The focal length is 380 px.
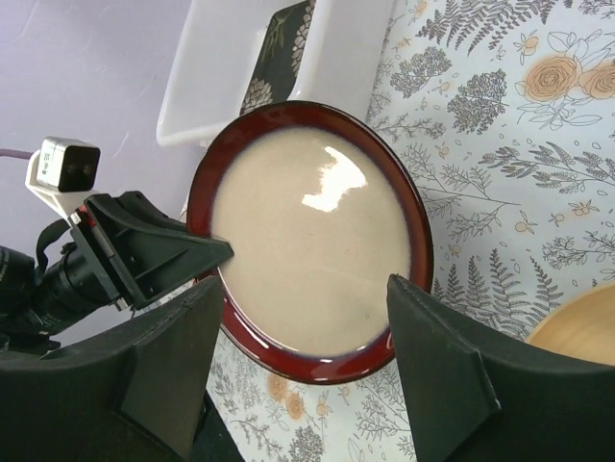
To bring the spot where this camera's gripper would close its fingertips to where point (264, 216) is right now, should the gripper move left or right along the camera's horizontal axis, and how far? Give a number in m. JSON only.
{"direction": "left", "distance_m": 0.032}

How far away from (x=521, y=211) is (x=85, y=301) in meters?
0.38

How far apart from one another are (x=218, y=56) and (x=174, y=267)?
50.7cm

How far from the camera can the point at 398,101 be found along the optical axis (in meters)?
0.43

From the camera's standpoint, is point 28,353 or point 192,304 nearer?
point 192,304

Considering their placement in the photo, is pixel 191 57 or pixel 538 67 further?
pixel 191 57

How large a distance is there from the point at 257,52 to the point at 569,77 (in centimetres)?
54.2

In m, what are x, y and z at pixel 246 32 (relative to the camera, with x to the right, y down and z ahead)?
(-0.113, -0.373, 0.690)

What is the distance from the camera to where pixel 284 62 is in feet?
1.97

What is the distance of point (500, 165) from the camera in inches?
12.79

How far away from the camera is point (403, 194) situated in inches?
8.82

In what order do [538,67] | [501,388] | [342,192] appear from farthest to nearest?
[538,67] > [342,192] > [501,388]

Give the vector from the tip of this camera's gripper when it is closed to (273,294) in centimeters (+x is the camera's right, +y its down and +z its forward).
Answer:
(-2.5, 2.6, 14.3)

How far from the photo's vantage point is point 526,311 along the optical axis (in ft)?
0.94

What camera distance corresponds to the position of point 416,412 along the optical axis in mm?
110

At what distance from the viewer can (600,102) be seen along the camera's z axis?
0.918ft

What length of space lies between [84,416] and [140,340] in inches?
0.98

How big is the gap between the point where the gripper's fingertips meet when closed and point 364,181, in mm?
113

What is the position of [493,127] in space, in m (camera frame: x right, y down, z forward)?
(0.167, -0.097, 0.337)

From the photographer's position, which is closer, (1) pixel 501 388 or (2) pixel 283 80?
(1) pixel 501 388

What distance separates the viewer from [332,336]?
0.27 m

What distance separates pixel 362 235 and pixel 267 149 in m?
0.10

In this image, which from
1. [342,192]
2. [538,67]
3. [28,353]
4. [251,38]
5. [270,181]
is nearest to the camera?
[342,192]

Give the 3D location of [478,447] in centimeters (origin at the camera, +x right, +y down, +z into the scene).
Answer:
(3.3, 4.1, 7.3)

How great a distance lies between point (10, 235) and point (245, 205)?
2.053ft

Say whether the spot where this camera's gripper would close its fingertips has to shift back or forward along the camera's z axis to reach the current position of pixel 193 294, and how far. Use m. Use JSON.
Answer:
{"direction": "back", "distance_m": 0.028}

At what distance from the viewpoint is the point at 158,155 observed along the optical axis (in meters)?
0.77
